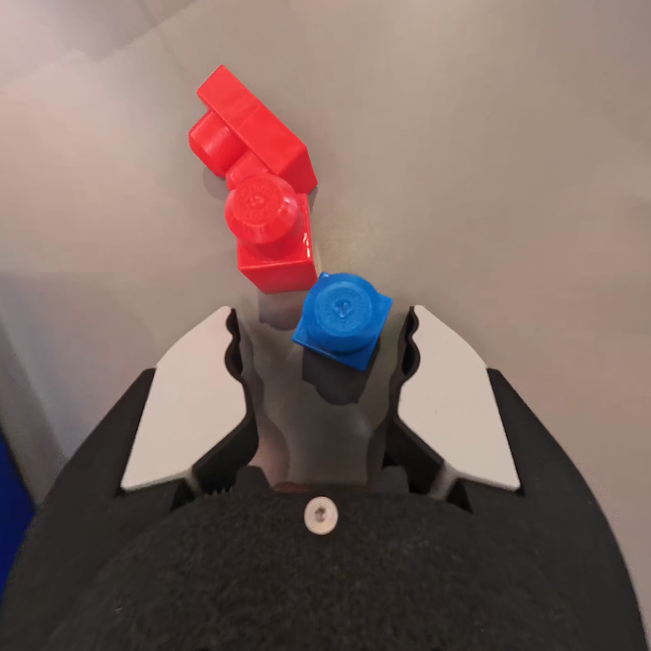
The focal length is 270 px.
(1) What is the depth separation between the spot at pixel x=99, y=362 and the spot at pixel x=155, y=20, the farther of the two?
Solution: 3.1 cm
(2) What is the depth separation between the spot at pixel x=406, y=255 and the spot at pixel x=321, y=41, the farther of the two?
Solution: 2.3 cm
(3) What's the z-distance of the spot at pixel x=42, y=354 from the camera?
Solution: 15.3 cm
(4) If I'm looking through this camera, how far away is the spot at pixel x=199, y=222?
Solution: 15.9 cm
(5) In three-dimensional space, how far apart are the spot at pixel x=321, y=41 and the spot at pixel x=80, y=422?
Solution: 26.4 cm
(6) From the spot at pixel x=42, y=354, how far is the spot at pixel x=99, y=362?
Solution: 3.4 cm
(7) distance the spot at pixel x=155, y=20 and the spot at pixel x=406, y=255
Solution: 22.9 cm
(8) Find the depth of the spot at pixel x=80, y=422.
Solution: 14.6 cm
